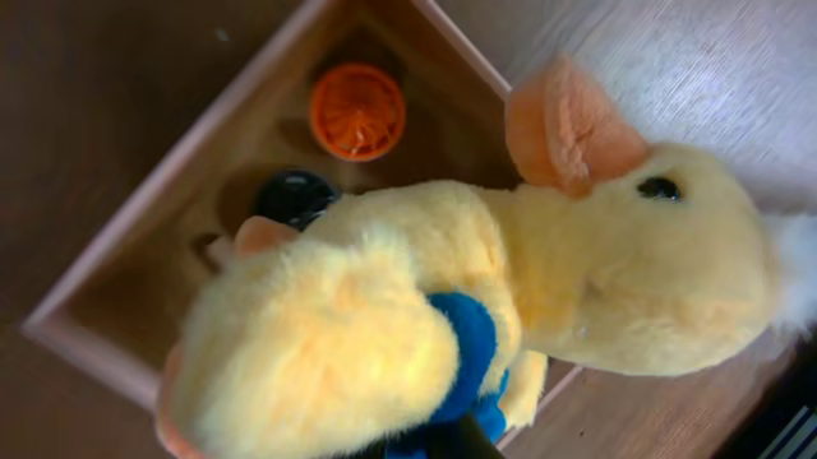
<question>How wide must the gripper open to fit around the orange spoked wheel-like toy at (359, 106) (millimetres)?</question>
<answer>Around 51 mm.</answer>
